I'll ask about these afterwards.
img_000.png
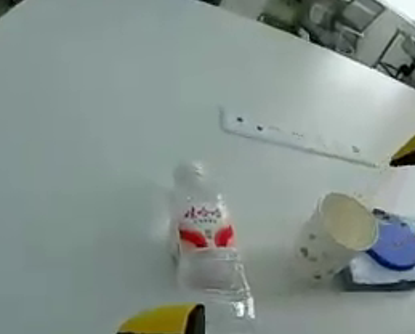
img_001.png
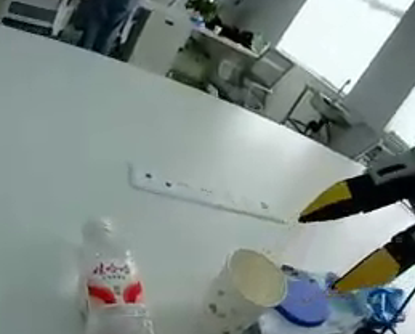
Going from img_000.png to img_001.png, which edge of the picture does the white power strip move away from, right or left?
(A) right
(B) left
(A) right
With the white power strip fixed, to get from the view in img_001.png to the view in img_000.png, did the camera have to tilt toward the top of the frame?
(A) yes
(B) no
(B) no
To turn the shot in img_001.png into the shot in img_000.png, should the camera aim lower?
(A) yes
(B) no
(A) yes
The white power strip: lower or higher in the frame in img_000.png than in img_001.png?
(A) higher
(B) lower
(A) higher
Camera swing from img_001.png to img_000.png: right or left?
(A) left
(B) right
(A) left
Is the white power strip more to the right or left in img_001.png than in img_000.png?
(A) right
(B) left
(B) left
